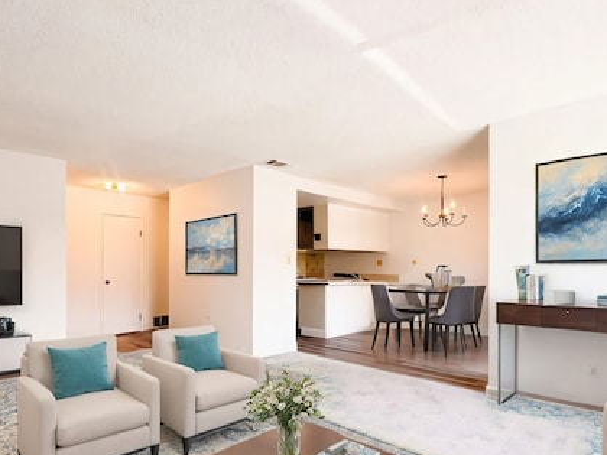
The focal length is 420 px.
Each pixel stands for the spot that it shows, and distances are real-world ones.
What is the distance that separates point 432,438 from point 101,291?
241 inches

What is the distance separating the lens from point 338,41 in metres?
2.63

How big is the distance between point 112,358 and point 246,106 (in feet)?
7.47

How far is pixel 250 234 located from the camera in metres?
5.56

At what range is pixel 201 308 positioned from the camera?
6373mm

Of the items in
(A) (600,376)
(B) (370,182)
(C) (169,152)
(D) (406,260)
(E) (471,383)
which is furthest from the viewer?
(D) (406,260)

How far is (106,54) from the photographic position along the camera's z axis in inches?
111

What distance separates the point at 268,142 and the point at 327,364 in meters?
2.72

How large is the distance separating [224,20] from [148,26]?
0.45 m

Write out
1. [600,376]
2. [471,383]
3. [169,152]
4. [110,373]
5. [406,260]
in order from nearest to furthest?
[110,373] < [600,376] < [471,383] < [169,152] < [406,260]

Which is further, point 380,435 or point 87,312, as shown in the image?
point 87,312

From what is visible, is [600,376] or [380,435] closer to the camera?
[380,435]

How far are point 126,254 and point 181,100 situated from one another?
4.73 meters

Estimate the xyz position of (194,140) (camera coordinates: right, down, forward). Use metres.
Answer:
(-1.17, -0.91, 4.62)

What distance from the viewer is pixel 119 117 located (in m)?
3.93

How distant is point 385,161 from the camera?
541 centimetres

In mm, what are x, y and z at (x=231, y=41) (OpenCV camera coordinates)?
(-429, -1120, 2649)

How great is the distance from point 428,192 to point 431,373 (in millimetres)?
3842

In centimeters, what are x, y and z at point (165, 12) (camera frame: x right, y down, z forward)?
(-74, -115, 237)

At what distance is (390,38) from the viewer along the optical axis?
8.47ft

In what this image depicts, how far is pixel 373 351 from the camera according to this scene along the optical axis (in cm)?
569

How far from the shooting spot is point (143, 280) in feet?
25.2
